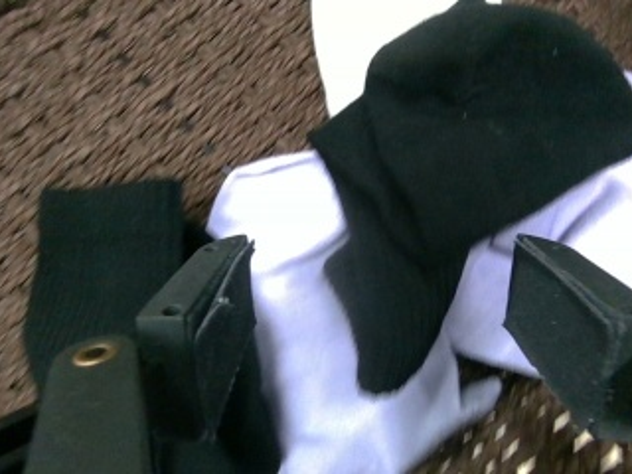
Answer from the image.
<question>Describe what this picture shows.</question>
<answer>A close-up of black and white fabric items that look like socks, with the dark jaws of a gripper in the foreground.</answer>
<question>So how far away from us is the white sock at (316, 395) in this picture? No need to be exact.</question>
<answer>17 cm</answer>
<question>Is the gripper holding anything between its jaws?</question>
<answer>The jaws are open and don't appear to be gripping anything.</answer>
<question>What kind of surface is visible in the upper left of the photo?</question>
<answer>A brown, woven-looking textured surface</answer>
